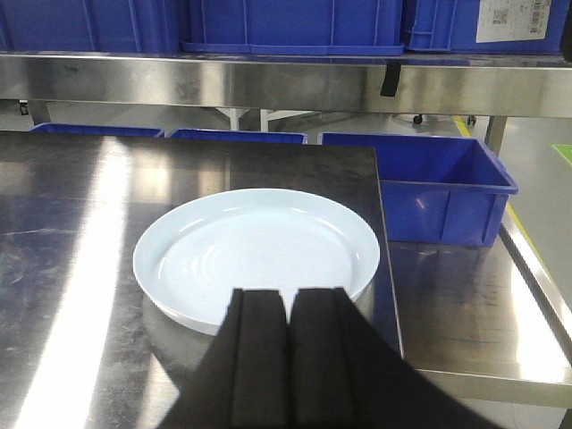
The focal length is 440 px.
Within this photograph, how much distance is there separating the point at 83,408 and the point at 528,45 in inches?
29.39

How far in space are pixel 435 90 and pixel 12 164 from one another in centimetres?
51.2

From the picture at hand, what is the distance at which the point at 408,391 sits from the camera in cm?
7.4

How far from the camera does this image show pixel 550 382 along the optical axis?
748 mm

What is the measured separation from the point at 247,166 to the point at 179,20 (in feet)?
1.066

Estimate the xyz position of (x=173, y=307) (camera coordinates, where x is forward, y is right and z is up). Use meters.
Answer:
(0.293, -0.075, -0.071)

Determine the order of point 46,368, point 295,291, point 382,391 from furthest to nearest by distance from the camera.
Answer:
point 295,291, point 46,368, point 382,391

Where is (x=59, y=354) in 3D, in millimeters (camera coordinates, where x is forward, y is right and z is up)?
(267, -137, -93)

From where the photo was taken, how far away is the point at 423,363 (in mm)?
829

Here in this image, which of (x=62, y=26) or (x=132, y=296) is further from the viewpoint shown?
(x=62, y=26)

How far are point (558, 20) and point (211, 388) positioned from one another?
784 mm

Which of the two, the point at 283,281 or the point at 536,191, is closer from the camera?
the point at 283,281

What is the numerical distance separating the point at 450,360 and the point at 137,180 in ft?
2.207

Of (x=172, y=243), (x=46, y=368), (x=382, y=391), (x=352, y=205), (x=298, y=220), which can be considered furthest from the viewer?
(x=352, y=205)

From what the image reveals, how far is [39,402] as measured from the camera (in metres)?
0.237

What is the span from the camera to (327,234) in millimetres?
376

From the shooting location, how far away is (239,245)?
0.364m

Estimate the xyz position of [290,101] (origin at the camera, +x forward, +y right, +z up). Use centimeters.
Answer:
(55.7, 0.3, 12.4)

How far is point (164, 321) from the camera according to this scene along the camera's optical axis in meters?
0.290

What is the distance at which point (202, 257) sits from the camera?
35.0 cm

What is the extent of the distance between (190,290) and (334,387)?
0.825 feet

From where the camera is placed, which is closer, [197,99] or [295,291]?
[295,291]

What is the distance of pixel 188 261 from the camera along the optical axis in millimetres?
344
